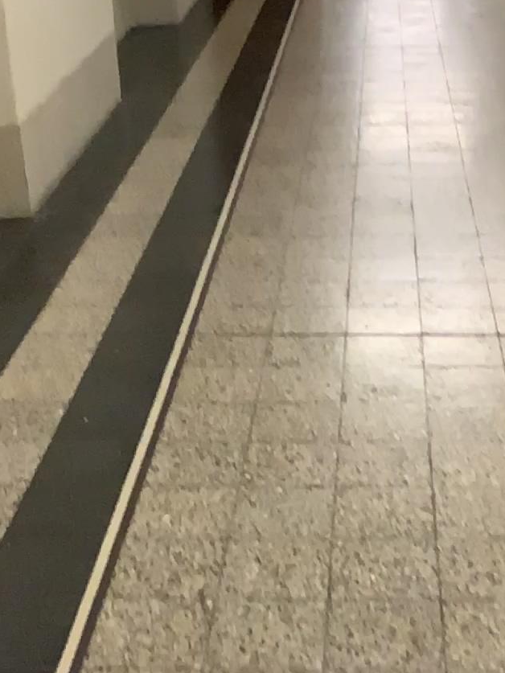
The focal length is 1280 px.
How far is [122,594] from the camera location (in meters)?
2.30

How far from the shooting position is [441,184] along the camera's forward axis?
177 inches

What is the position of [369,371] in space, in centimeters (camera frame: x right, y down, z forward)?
(29, 8, 313)

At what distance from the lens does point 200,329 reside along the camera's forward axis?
3397 mm

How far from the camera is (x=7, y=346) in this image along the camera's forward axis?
3322mm

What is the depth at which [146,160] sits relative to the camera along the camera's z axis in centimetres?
484

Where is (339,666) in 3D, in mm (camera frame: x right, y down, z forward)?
(142, 542, 2069)

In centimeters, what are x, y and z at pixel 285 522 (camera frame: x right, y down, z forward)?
(6, 36, 249)

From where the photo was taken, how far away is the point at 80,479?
105 inches

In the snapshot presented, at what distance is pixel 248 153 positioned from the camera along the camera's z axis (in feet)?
15.9

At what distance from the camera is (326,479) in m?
2.64

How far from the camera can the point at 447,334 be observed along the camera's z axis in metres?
3.32
